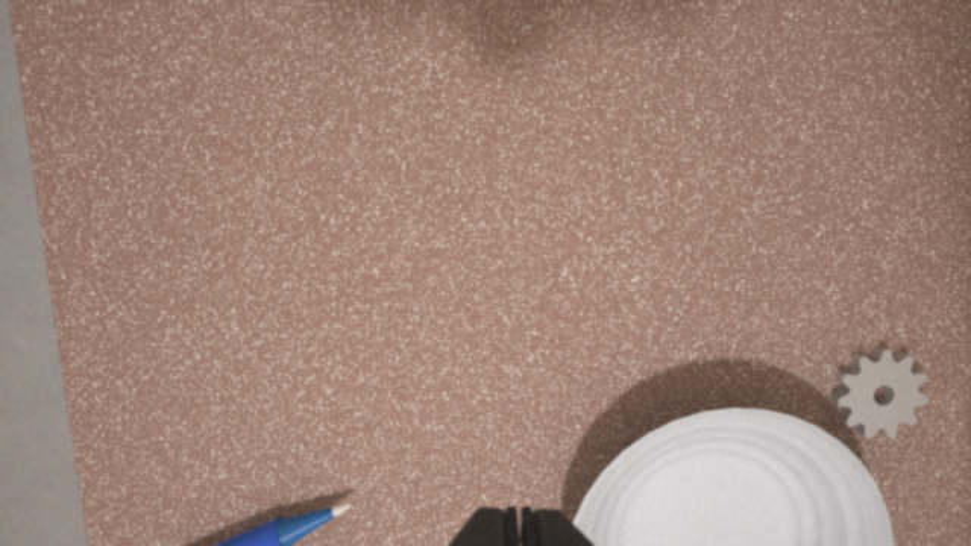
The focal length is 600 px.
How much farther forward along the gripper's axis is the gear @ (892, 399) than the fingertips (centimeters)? 20 cm from the fingertips.
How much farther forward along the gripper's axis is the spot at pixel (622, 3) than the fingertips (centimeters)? 21 cm from the fingertips.
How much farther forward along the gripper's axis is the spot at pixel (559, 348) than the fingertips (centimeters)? 20 cm from the fingertips.
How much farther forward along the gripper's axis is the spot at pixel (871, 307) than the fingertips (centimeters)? 21 cm from the fingertips.
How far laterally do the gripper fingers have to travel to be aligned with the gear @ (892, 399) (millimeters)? Something like 220 mm to the right.
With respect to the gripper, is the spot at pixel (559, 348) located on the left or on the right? The answer is right.
